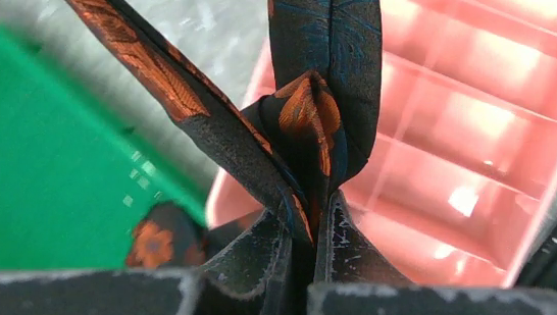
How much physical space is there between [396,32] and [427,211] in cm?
16.8

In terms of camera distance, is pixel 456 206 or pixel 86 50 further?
pixel 86 50

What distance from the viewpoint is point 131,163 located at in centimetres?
46.0

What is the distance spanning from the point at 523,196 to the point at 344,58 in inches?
11.02

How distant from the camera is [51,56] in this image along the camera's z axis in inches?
18.65

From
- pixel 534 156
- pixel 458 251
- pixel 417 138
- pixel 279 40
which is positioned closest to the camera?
pixel 279 40

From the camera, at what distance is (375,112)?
122 millimetres

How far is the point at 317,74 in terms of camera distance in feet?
0.385

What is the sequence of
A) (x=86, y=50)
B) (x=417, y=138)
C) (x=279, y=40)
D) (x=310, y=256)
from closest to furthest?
1. (x=310, y=256)
2. (x=279, y=40)
3. (x=417, y=138)
4. (x=86, y=50)

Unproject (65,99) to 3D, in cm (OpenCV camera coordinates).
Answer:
(-18.7, -5.2, 41.5)

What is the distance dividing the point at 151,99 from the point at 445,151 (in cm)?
28.9

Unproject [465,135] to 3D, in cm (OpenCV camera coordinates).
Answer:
(17.1, -2.0, 38.5)

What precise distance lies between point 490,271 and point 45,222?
0.436 meters

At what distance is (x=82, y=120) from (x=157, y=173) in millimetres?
124

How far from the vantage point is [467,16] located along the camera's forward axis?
0.373m

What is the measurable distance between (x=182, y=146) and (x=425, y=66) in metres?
0.247

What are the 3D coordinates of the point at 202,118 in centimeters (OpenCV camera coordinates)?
(-1.6, -0.8, 9.8)

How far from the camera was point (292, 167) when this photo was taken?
0.119m

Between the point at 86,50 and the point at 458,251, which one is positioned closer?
the point at 458,251

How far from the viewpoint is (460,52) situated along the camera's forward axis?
0.378 m

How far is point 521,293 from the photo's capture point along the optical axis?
0.032 metres

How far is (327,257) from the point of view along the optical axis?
0.086 meters
